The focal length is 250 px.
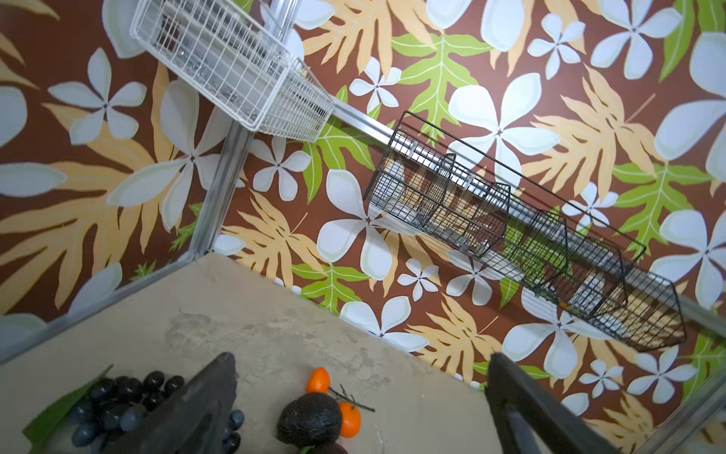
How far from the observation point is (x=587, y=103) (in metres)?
0.491

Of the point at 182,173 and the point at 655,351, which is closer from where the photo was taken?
the point at 182,173

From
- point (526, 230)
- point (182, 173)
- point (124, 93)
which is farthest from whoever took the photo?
point (526, 230)

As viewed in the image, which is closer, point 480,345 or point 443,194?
point 443,194

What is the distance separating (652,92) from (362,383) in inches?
29.18

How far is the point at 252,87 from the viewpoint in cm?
25.7

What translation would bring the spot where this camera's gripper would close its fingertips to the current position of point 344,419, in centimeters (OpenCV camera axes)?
(-2.2, 20.1, 25.9)

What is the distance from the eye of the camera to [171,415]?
0.213 ft

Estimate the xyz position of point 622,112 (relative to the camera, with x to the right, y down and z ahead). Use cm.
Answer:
(50.5, -20.1, 49.0)

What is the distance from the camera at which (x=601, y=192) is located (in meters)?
0.526

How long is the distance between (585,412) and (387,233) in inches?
26.25

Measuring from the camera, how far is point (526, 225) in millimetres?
535

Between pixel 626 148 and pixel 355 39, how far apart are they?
1.884 feet

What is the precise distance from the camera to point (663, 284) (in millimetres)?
543

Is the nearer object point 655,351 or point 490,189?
point 490,189

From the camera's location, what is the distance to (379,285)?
61.4 centimetres

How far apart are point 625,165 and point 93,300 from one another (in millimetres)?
980

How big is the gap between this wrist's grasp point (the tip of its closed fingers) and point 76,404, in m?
0.300

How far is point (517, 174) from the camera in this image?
0.530 m

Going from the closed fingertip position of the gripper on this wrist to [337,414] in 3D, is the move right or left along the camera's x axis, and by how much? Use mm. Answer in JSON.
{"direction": "left", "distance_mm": 29}

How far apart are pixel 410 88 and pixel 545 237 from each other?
404 millimetres

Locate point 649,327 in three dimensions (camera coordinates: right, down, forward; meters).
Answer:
(0.658, 0.219, 0.581)

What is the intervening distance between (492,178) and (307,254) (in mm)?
441

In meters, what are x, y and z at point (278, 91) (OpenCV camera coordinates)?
(-0.085, -0.126, 0.258)

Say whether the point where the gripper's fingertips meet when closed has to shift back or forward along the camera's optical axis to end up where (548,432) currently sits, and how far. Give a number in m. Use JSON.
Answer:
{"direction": "back", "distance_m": 0.029}

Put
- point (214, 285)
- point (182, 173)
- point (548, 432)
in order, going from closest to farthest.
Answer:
point (548, 432)
point (182, 173)
point (214, 285)

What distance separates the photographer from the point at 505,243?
565 mm
